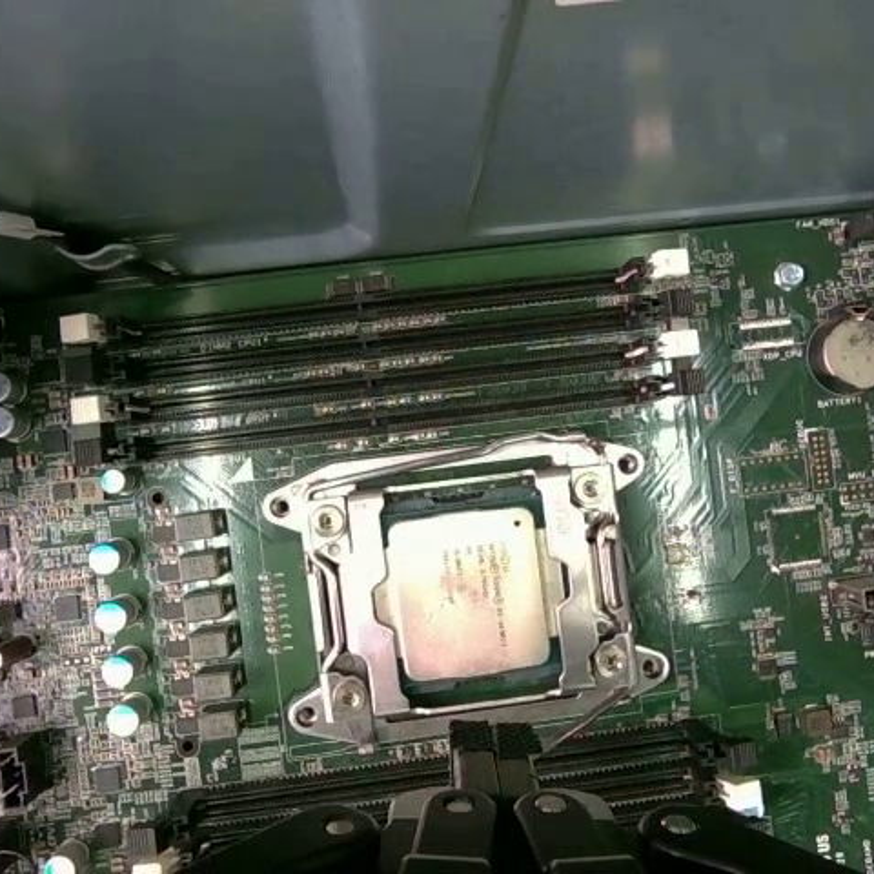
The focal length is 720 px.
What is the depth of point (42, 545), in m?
0.189
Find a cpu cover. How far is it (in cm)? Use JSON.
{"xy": [346, 609], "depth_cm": 18.7}
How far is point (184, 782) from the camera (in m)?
0.189
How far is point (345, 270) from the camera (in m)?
0.194
